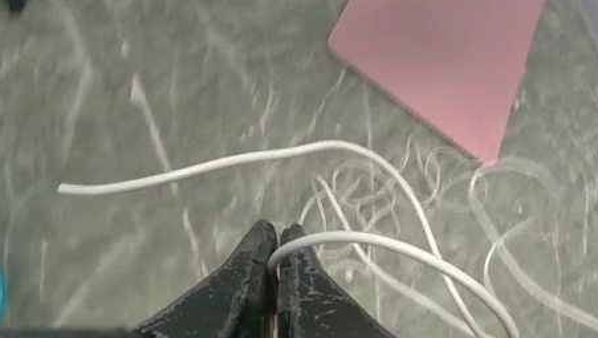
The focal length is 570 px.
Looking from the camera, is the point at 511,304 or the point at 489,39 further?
the point at 489,39

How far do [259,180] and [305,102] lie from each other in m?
0.090

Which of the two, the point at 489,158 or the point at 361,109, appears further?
the point at 489,158

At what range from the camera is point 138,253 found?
1.364 ft

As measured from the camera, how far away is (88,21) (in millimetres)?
446

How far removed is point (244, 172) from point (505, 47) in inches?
14.46

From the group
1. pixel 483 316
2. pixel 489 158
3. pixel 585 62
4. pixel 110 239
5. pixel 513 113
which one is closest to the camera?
pixel 110 239

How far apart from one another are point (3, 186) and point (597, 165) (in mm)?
625

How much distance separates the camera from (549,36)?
27.59 inches

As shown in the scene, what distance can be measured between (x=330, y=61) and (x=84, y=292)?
11.64 inches

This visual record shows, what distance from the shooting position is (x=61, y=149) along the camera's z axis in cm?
41.1

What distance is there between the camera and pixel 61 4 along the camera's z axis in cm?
44.0

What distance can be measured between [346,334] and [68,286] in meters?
0.357

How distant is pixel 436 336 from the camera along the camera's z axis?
0.509m

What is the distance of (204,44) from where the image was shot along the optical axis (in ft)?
1.594

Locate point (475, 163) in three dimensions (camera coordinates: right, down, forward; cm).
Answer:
(18.1, -0.6, 58.6)

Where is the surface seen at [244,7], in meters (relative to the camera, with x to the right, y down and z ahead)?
(-0.049, -0.146, 0.514)

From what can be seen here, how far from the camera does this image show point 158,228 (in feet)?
1.400

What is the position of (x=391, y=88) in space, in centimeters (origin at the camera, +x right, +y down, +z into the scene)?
(9.1, -7.9, 56.1)

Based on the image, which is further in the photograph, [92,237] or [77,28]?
[77,28]

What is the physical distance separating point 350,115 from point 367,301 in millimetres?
169

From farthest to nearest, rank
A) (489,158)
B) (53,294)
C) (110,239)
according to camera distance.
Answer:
(489,158) → (110,239) → (53,294)

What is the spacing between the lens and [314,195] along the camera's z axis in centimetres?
49.3
